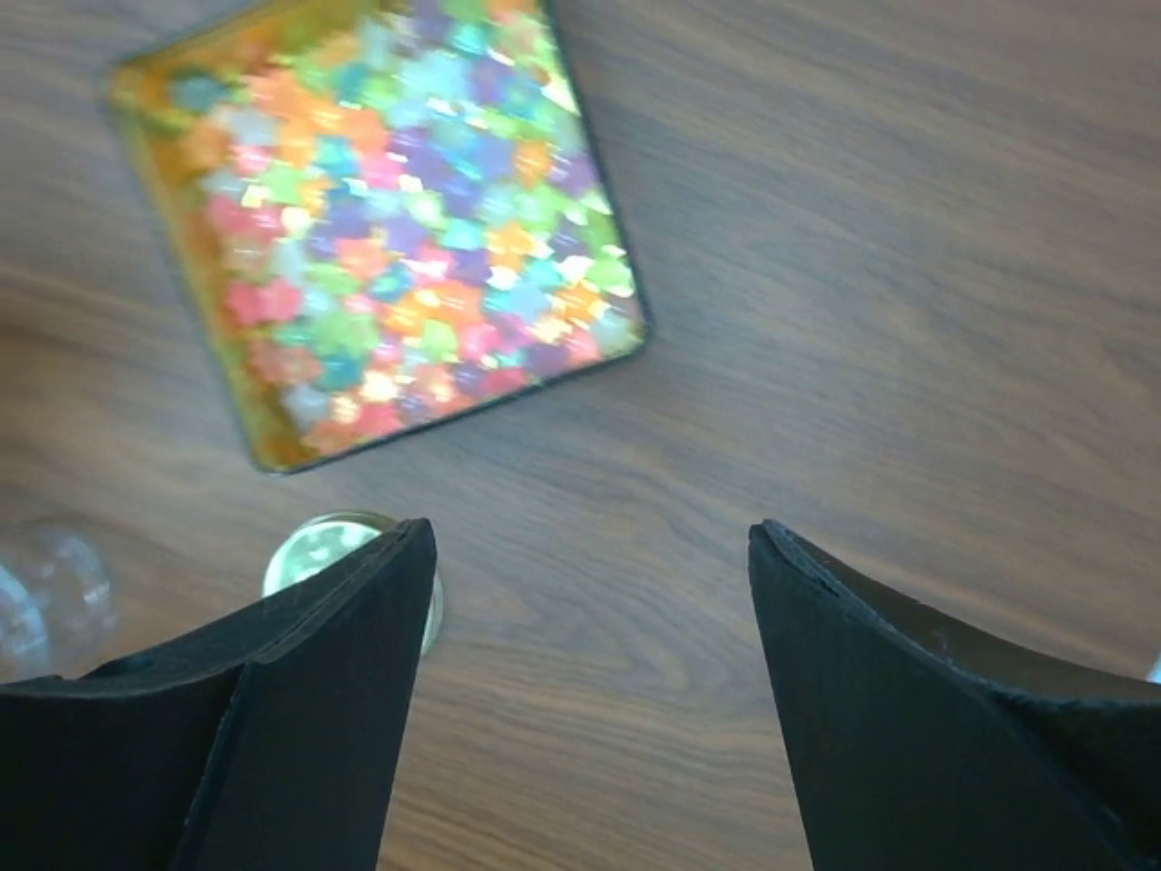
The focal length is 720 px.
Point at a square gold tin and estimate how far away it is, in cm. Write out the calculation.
Position in the image: (390, 216)
Endpoints: (184, 271), (588, 129)
Size in the image = √((588 − 184)² + (271 − 129)²) = 428 px
Physical size ≈ 17.5 cm
Distance from the camera = focal length × physical size ÷ size in the image = 720 × 17.5 ÷ 428 = 29.4 cm
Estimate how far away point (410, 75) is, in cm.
29.8
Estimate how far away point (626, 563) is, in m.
0.339
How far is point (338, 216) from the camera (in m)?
0.311
